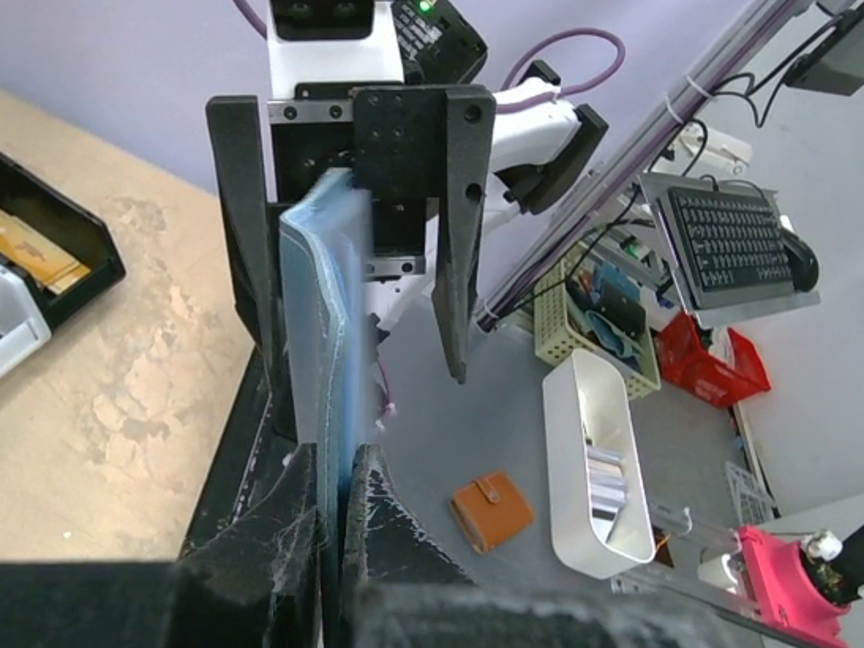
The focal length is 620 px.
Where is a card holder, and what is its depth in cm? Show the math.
Position in the image: (492, 511)
Edges: (473, 482), (509, 538)
Apparent size = √((509 - 473)² + (538 - 482)²) = 67 px
True size ≈ 7.9 cm
Distance = focal length · true size / apparent size = 620 · 7.9 / 67 = 73.1 cm
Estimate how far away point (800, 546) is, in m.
0.918
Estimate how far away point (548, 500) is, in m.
0.848
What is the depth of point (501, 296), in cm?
99.3
